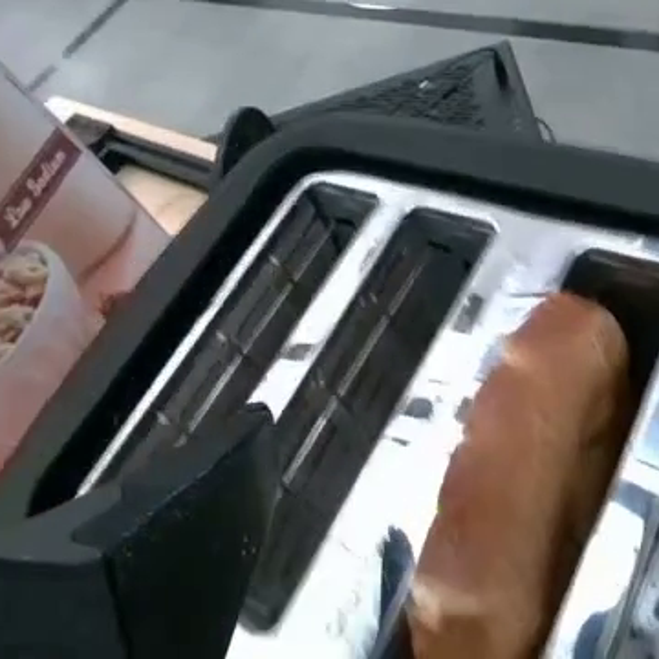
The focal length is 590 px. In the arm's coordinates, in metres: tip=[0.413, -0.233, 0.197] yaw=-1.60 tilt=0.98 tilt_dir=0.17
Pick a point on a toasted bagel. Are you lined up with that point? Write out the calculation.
Toasted bagel: at (533, 440)
Going straight down, the gripper lands at: (491, 463)
Offset right in the picture ≈ 0.009 m
Offset up in the picture ≈ 0.004 m
Picture right, in the arm's axes = (cos(yaw), sin(yaw)) = (cos(-1.60), sin(-1.60)) = (-0.029, -1.000)
Picture up, in the arm's axes = (-sin(yaw), cos(yaw)) = (1.000, -0.029)
Move = offset right × picture right + offset up × picture up = 0.009 × (-0.029, -1.000) + 0.004 × (1.000, -0.029) = (0.004, -0.009) m
Target = tip + move = (0.413, -0.233) + (0.004, -0.009) = (0.417, -0.242) m
Length of the move = √(0.004² + (-0.009)²) = 0.010 m
Lined up (within 0.02 m)? 0.010 < 0.02, so yes
